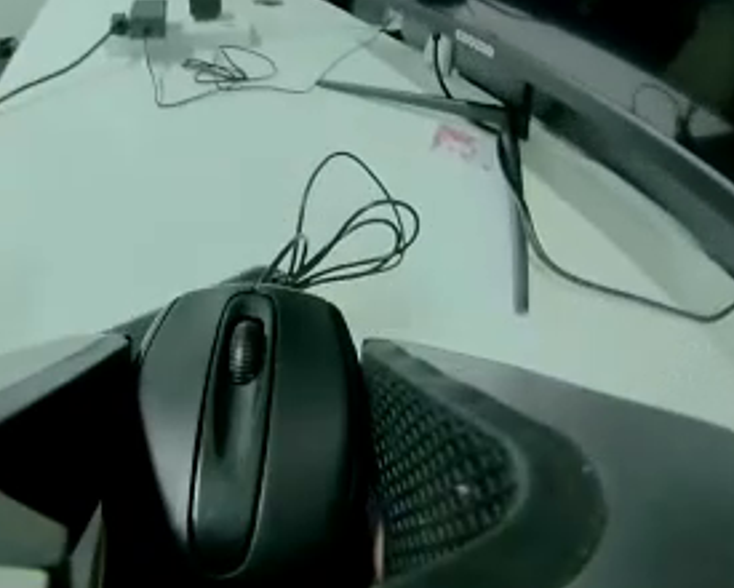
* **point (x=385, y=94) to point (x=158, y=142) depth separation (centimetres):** 10.6
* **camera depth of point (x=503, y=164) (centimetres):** 35.6
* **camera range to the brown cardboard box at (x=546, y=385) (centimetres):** Not in frame
